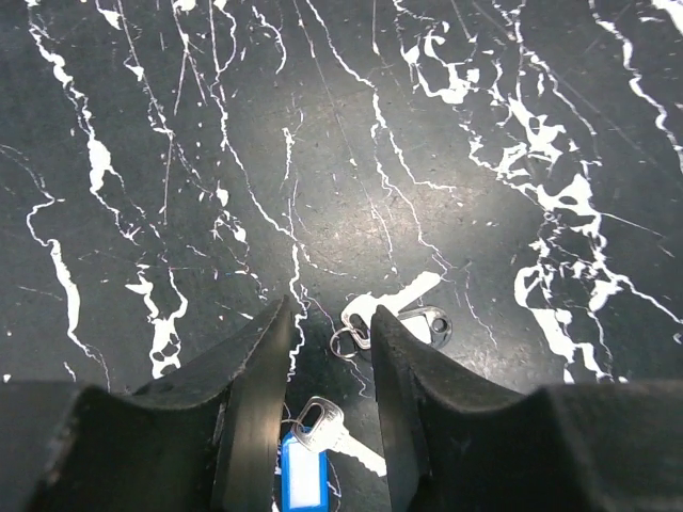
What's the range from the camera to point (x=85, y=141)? 21.9 cm
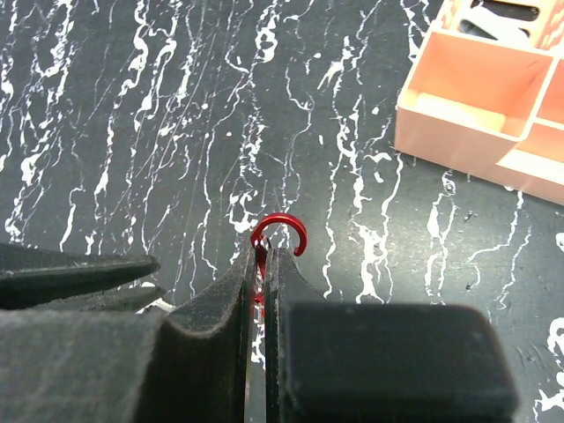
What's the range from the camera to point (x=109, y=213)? 40.3 cm
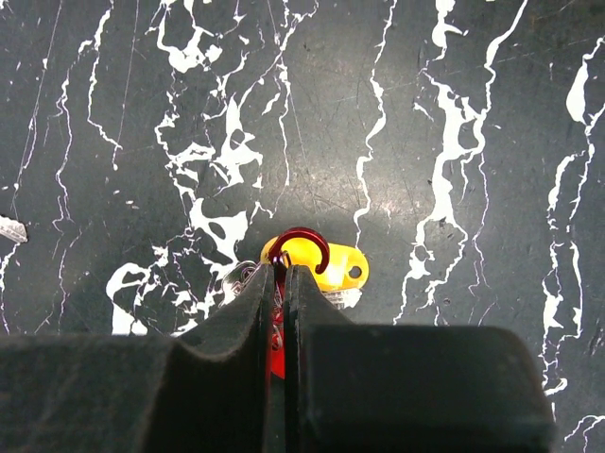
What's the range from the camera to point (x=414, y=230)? 17.1 cm
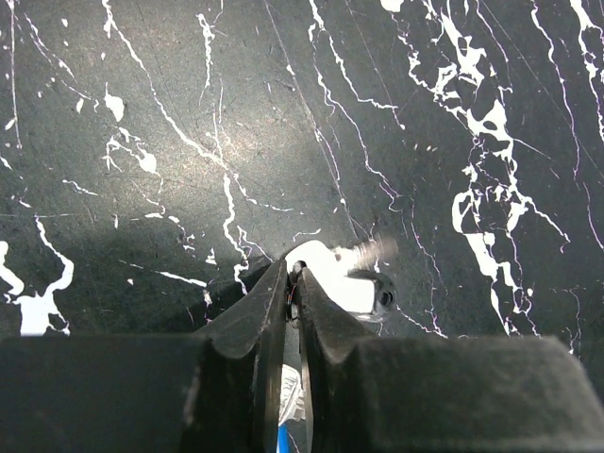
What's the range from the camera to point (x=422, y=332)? 17.8 cm
